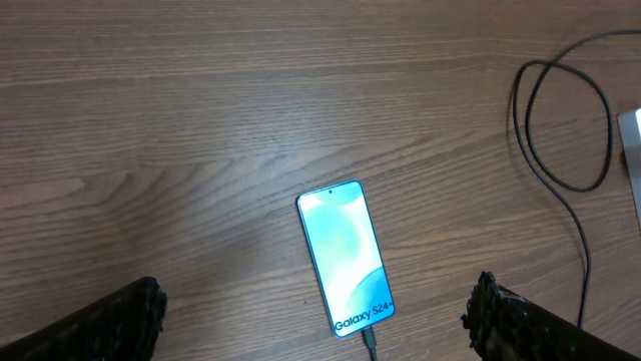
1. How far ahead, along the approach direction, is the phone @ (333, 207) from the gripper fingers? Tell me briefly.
Still 23.3 cm.
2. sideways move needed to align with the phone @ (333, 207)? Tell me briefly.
Close to 1.3 cm right.
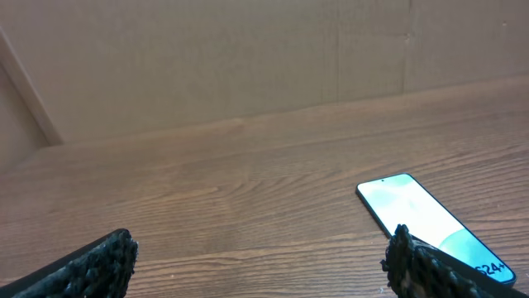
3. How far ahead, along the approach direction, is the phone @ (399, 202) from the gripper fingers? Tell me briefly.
Still 18.7 cm.
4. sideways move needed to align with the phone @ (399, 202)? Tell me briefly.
Close to 16.0 cm right.
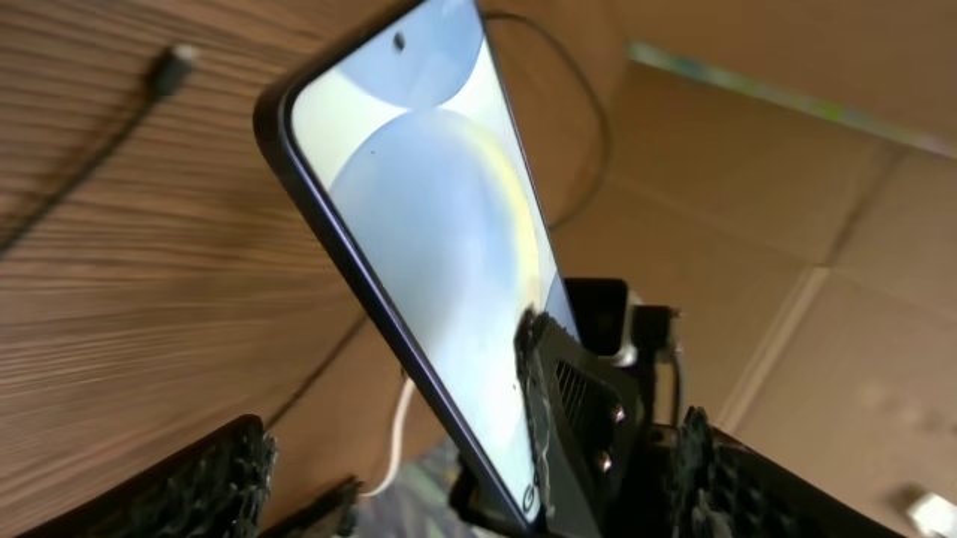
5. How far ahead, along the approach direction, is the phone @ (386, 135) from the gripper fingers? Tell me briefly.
Still 4.0 cm.
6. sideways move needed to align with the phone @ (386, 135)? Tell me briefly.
Close to 2.0 cm left.
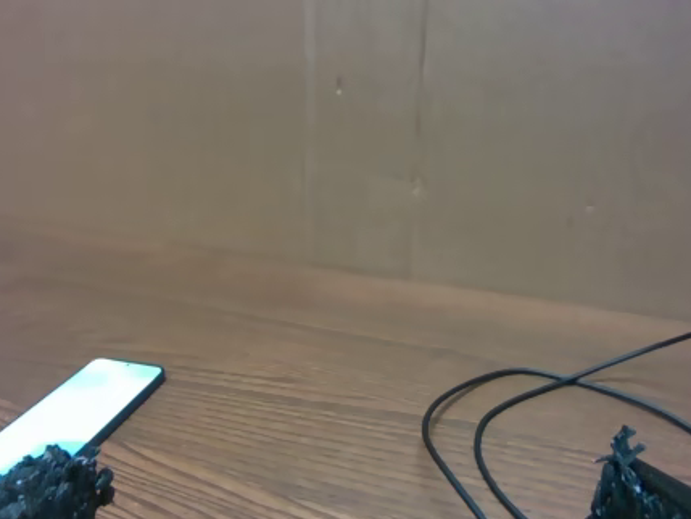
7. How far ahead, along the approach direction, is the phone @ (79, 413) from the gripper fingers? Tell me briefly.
Still 25.4 cm.
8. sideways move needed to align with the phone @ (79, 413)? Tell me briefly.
Close to 21.1 cm left.
